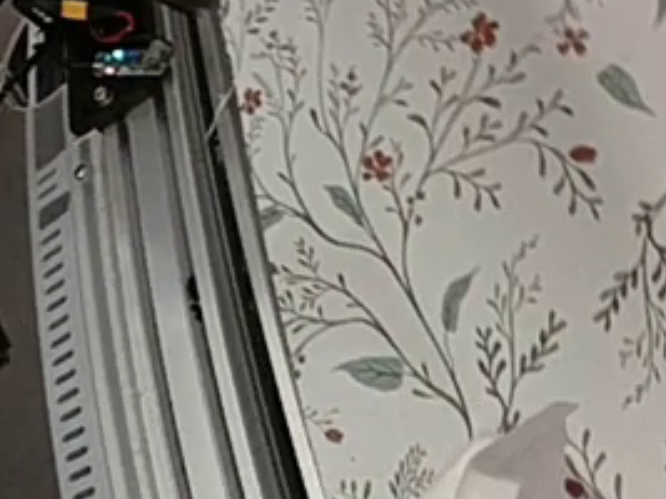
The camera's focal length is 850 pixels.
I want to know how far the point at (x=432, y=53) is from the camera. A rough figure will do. From the lens, the point at (x=432, y=53) is about 388 millimeters away.
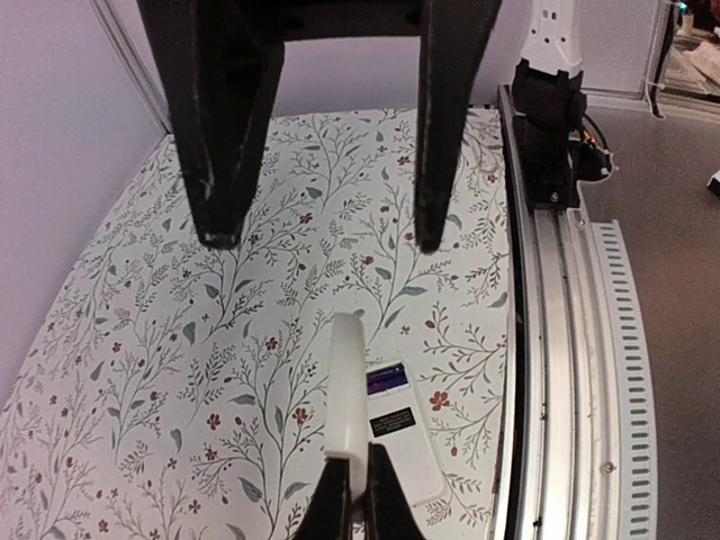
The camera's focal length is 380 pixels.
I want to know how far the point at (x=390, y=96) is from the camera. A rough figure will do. From the lens, the point at (x=390, y=96) is about 672 millimeters away.
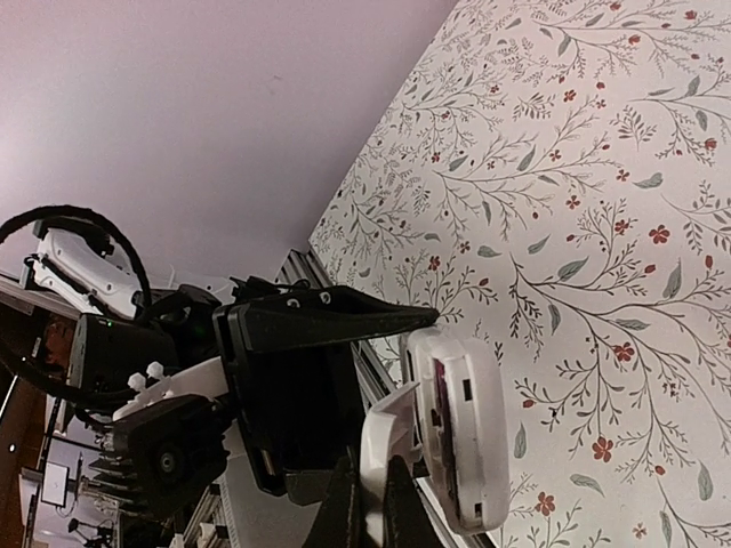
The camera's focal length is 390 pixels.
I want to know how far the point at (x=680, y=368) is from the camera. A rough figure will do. From the lens, the point at (x=680, y=368) is about 203 millimeters away.
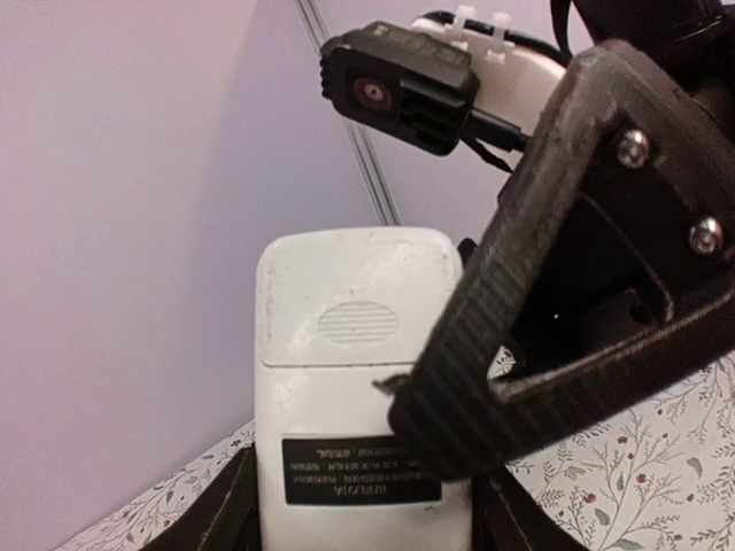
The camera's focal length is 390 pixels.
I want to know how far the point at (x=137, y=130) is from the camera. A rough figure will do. From the lens, the point at (x=137, y=130) is about 549 millimeters away.
